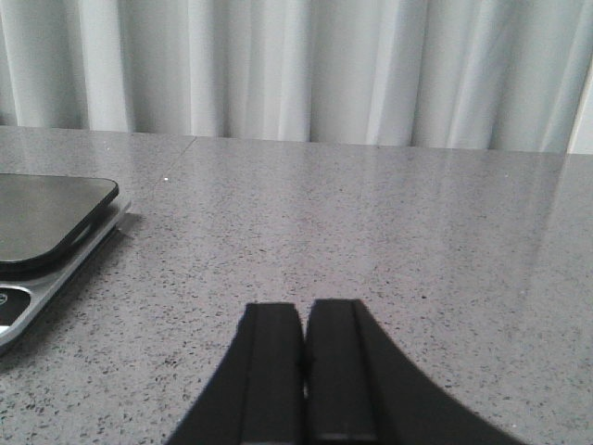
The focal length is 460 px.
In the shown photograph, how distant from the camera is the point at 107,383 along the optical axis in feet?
0.752

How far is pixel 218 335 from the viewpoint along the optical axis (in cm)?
26.7

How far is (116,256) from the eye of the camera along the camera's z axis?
345 millimetres

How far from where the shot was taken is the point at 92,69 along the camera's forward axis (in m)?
0.666

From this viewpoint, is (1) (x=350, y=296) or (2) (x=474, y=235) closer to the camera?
(1) (x=350, y=296)

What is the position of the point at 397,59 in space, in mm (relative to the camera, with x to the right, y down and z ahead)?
(151, -220, 664)

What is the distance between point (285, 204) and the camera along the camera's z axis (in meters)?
0.456

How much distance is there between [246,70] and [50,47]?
0.283 metres

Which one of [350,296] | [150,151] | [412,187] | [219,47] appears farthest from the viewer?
[219,47]

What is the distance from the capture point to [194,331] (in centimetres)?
26.9

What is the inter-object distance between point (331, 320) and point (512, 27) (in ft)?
2.267

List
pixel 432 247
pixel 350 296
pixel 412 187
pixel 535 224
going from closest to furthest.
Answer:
pixel 350 296
pixel 432 247
pixel 535 224
pixel 412 187

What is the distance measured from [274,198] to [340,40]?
0.327m

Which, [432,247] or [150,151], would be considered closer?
[432,247]

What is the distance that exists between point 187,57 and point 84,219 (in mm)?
421

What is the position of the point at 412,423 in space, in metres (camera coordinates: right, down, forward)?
(0.017, 0.030, 0.065)

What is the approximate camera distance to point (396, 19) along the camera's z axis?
0.639m

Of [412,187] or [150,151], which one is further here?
[150,151]

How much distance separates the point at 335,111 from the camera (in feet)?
2.351

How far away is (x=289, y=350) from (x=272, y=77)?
0.638 m

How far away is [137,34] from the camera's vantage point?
65.4 centimetres

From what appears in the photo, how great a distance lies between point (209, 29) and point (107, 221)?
385 mm

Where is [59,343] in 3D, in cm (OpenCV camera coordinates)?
(-12.9, 7.3, 25.4)
